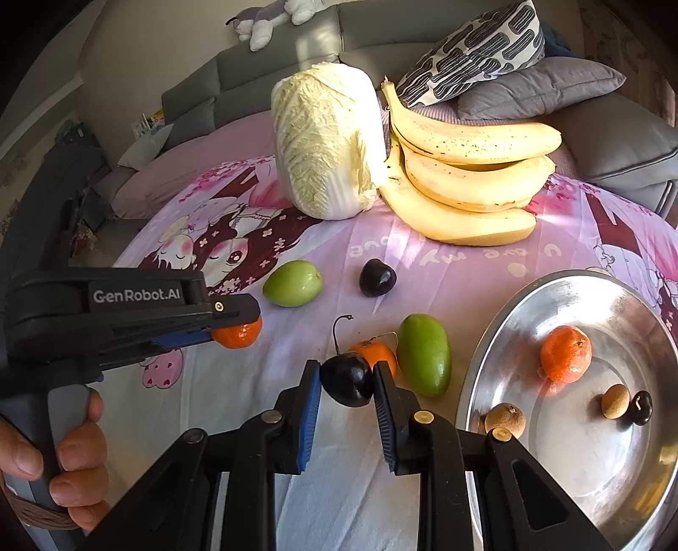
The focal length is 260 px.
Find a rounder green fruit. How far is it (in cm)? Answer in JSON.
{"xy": [293, 284], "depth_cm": 21.2}
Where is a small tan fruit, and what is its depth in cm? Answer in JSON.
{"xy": [507, 416], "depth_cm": 11.9}
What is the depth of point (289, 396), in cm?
9.4
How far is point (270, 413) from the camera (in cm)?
8.0
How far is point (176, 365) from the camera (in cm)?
21.8
